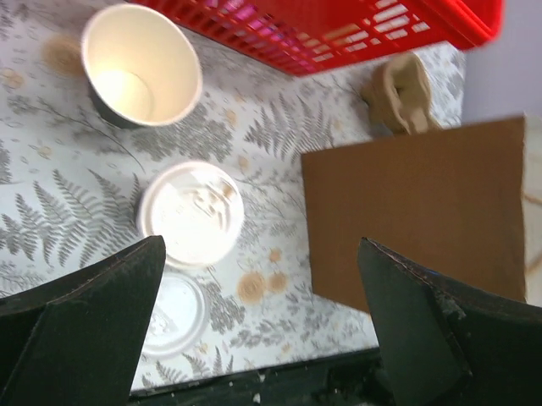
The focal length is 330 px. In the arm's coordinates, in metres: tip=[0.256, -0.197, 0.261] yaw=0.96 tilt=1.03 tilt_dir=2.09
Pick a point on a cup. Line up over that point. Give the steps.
Cup: pixel (140, 61)
Going straight down, the gripper lands at: (164, 230)
Gap right in the image ≈ -0.002 m
Gap up in the image ≈ 0.157 m
Image right, in the arm's axes = (cos(yaw), sin(yaw)) = (cos(0.96), sin(0.96)) = (0.574, 0.819)
Image up, in the arm's axes = (-sin(yaw), cos(yaw)) = (-0.819, 0.574)
Move = gap right * image right + gap up * image up = -0.002 * (0.574, 0.819) + 0.157 * (-0.819, 0.574) = (-0.130, 0.088) m
Target = tip + move = (0.256, -0.197) + (-0.130, 0.088) = (0.126, -0.109) m
Distance to move = sqrt((-0.130)^2 + 0.088^2) = 0.157 m
Lined up before moving (within 0.02 m)? 0.157 >= 0.02, so no
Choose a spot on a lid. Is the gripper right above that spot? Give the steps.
Lid: pixel (179, 319)
Going straight down, the gripper lands at: (164, 230)
Gap right in the image ≈ 0.054 m
Gap up in the image ≈ -0.107 m
Image right, in the arm's axes = (cos(yaw), sin(yaw)) = (cos(0.96), sin(0.96)) = (0.574, 0.819)
Image up, in the arm's axes = (-sin(yaw), cos(yaw)) = (-0.819, 0.574)
Move = gap right * image right + gap up * image up = 0.054 * (0.574, 0.819) + (-0.107) * (-0.819, 0.574) = (0.119, -0.017) m
Target = tip + move = (0.256, -0.197) + (0.119, -0.017) = (0.375, -0.214) m
Distance to move = sqrt(0.119^2 + (-0.017)^2) = 0.120 m
Lined up (within 0.02 m)? 0.120 >= 0.02, so no
